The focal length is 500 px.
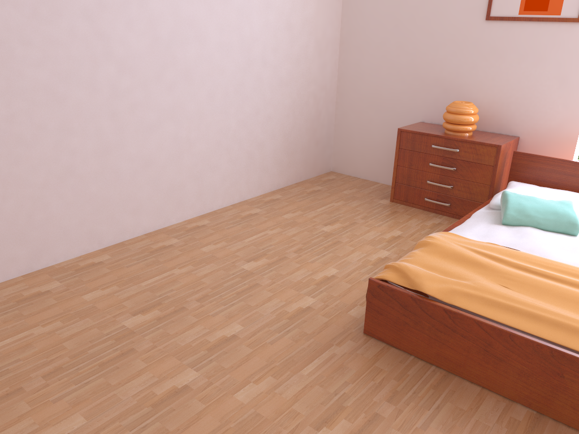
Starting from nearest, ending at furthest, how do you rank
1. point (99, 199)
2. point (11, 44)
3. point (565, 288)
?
point (565, 288) < point (11, 44) < point (99, 199)

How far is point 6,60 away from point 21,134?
1.21 ft

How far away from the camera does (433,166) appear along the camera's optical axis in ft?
12.7

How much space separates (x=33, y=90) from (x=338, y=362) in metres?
2.07

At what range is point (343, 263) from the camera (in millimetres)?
3094

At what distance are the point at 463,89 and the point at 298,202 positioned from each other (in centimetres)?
159

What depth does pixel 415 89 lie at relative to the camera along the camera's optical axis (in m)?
4.24

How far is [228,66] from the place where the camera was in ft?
11.9

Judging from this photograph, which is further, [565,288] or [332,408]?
[565,288]

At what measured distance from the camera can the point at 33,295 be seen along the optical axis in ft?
8.62

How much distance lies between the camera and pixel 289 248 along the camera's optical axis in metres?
3.27

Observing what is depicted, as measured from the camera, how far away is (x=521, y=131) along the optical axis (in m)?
3.79

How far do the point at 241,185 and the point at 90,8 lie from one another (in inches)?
67.9

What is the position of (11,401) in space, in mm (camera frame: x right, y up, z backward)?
(-1056, -702, -1906)

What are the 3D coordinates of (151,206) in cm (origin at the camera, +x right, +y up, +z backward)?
(-94, 7, -341)

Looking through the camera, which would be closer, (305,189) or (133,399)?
(133,399)

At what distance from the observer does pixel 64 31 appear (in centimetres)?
267

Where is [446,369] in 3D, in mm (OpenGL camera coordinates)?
(673, -656, -2152)

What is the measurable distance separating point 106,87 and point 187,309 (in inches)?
55.3

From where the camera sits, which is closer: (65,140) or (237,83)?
(65,140)

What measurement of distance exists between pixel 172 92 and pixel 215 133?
49 cm

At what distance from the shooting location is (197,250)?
3.20m

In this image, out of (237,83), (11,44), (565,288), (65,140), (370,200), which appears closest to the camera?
(565,288)
